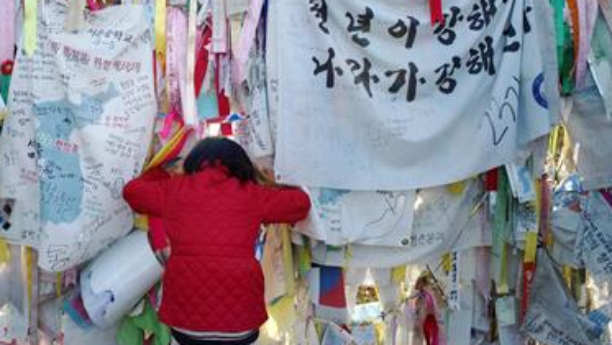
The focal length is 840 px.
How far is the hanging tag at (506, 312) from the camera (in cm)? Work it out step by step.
Edges: (505, 295), (505, 326)
Physical size ~ 16.6 cm
Size in the image = 326 - 295 = 31 px
Depth = focal length * physical size / size in the image = 840 * 16.6 / 31 = 449.8 cm
